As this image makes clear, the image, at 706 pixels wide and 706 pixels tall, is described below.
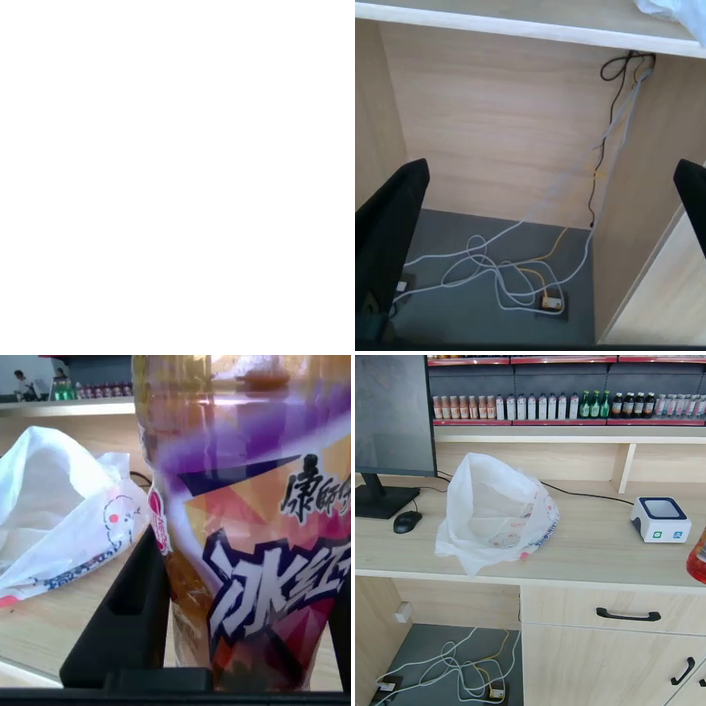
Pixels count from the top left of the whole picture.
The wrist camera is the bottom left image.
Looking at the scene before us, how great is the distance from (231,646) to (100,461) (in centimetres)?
48.9

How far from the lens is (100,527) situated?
1.447 feet

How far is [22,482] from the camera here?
56.0cm

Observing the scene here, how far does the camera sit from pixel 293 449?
0.196 feet

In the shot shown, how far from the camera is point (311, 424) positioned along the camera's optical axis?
0.188 ft

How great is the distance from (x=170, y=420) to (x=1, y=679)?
1.268 feet

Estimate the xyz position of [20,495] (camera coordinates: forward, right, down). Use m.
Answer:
(0.557, -0.247, -0.058)

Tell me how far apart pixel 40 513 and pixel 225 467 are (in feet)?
1.842

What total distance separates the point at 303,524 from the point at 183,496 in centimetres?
2.8

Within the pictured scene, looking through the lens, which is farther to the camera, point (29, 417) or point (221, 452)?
point (29, 417)

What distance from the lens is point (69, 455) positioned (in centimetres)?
54.7

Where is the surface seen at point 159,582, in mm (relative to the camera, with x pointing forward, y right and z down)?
(94, -4, 15)

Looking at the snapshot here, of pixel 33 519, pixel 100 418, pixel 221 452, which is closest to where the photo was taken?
pixel 221 452

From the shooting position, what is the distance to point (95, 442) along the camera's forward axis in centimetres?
80.0

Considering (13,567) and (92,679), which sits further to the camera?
(13,567)

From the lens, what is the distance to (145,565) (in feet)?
0.330

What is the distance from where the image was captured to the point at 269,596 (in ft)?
0.248

